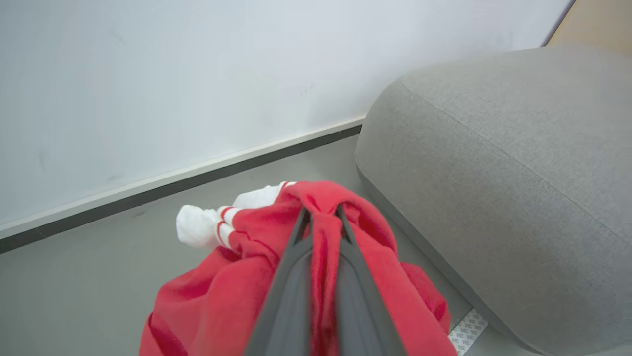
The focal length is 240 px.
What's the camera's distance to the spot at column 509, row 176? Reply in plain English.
The camera sees the spot at column 509, row 176 at a depth of 0.340 metres.
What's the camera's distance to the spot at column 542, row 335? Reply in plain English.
The camera sees the spot at column 542, row 335 at a depth of 0.350 metres.
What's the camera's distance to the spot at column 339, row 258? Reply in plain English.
The camera sees the spot at column 339, row 258 at a depth of 0.077 metres.
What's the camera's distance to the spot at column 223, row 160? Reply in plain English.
The camera sees the spot at column 223, row 160 at a depth of 0.639 metres.
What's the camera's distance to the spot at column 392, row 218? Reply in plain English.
The camera sees the spot at column 392, row 218 at a depth of 0.587 metres.
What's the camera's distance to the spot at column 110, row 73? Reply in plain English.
The camera sees the spot at column 110, row 73 at a depth of 0.393 metres.
